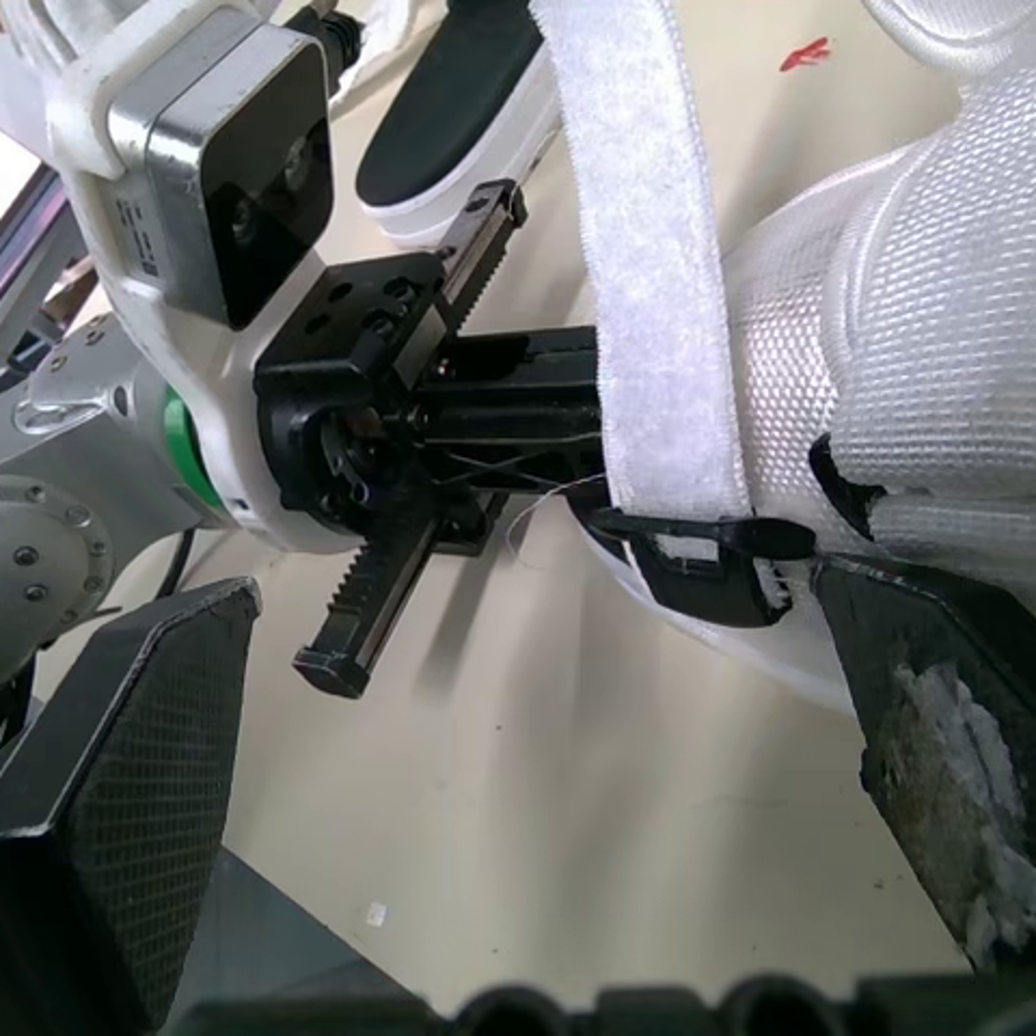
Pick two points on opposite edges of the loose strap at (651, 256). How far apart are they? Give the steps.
Actual span ≈ 1.6 cm
Edge pixels: (588, 266), (716, 246)
Span in the image = sqrt((716 - 588)^2 + (266 - 246)^2) = 130 px
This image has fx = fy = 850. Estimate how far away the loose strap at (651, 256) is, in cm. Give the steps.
Depth = focal length * actual span / span in the image = 850 * 1.6 / 130 = 10.5 cm
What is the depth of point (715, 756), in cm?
16.3
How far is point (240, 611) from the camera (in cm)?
9.9
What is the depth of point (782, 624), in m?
0.125
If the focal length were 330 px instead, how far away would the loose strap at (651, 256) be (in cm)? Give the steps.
Depth = focal length * actual span / span in the image = 330 * 1.6 / 130 = 4.1 cm
